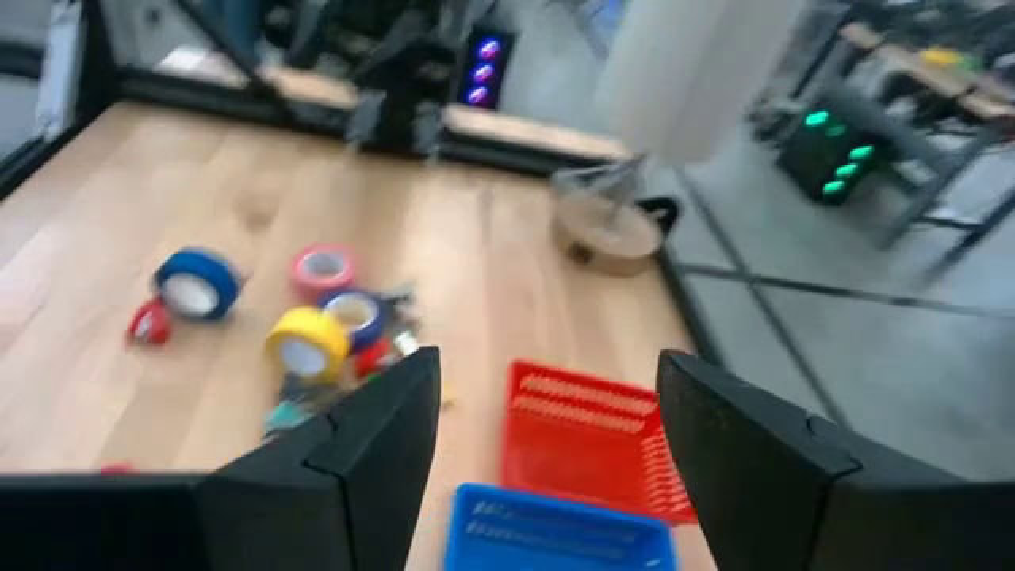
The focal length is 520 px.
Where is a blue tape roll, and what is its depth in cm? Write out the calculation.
Location: (195, 278)
Endpoints: (170, 257), (226, 313)
Apparent size = sqrt((226 - 170)^2 + (313 - 257)^2) = 79 px
Physical size: about 6.1 cm
Distance from the camera = focal length * physical size / apparent size = 520 * 6.1 / 79 = 40.2 cm
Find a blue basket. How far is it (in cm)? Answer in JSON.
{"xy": [519, 530], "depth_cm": 36.7}
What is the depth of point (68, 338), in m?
0.40
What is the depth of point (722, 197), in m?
2.95
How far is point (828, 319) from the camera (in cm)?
228.8
